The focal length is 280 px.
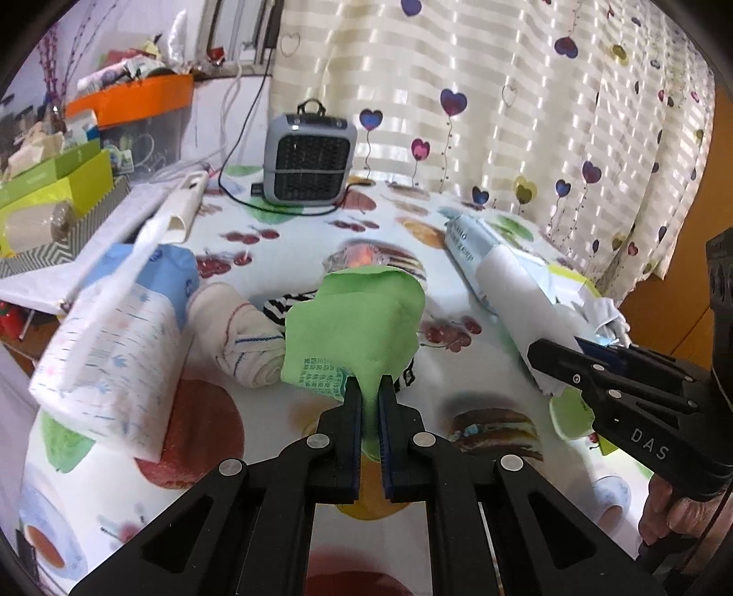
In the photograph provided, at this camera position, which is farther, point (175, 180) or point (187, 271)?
point (175, 180)

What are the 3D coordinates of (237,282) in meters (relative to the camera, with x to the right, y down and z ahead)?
(-0.121, -0.028, 0.245)

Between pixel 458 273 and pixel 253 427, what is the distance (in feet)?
0.928

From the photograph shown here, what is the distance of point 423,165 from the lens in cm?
54.6

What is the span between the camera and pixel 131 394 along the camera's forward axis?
0.331 feet

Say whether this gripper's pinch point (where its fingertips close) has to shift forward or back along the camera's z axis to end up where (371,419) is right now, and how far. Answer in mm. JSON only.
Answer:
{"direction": "back", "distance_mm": 21}

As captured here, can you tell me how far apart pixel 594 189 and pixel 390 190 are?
2.075 ft

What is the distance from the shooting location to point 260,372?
157mm

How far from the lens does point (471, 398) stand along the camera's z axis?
209 millimetres

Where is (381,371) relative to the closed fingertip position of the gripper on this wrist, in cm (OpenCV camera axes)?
(0.7, -1.0, -1.3)

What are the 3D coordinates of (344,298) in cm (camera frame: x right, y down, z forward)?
(-1.0, -0.6, 13.0)

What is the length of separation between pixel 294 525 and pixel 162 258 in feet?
0.582

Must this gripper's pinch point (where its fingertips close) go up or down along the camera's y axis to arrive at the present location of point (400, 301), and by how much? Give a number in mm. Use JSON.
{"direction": "up", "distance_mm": 40}

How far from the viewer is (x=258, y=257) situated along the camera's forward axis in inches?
10.88

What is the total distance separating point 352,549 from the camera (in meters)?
0.117

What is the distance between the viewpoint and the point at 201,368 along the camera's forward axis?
17.8cm

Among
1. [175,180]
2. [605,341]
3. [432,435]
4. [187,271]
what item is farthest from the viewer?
[175,180]

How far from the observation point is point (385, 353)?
0.120 meters

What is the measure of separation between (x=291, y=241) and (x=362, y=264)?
0.104 meters

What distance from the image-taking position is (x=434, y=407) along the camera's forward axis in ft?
0.648

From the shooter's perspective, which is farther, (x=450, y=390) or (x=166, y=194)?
(x=166, y=194)

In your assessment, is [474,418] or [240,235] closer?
[474,418]

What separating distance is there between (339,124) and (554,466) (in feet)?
1.413

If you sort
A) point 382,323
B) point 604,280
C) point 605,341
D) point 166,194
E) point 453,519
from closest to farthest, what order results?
1. point 453,519
2. point 382,323
3. point 605,341
4. point 166,194
5. point 604,280

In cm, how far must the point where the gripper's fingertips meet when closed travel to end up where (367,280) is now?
5.0

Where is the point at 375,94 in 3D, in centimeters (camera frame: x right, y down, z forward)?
(1.9, -41.5, 42.5)

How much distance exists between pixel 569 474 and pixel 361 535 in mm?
183
